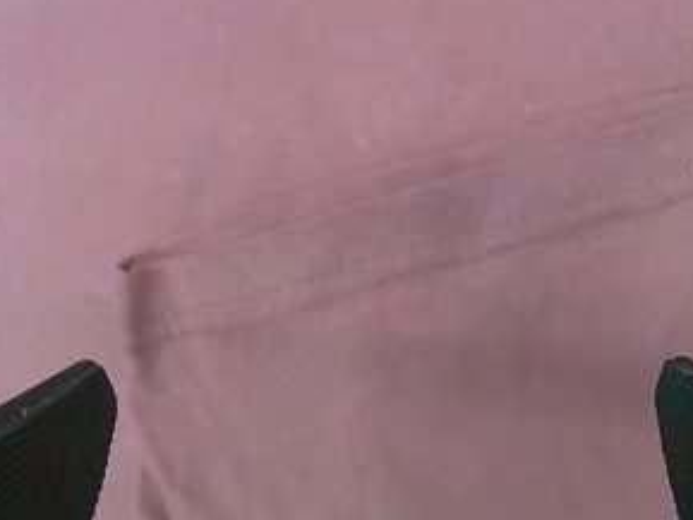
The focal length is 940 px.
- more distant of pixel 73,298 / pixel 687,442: Pixel 73,298.
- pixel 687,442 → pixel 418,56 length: 12cm.
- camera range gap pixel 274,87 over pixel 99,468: 9cm.
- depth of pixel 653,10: 21cm.
